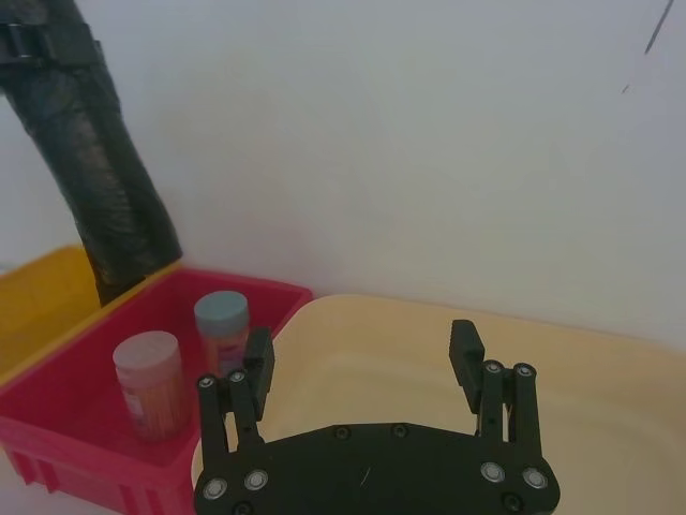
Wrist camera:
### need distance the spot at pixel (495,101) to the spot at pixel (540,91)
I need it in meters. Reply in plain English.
Around 0.032 m, point to point.

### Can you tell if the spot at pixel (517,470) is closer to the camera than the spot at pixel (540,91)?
Yes

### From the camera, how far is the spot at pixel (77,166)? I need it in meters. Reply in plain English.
The camera is 0.228 m from the spot at pixel (77,166).

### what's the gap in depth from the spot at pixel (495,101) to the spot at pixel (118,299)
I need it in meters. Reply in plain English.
Approximately 0.106 m.

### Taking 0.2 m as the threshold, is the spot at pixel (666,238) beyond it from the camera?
Yes

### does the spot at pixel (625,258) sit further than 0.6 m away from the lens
No

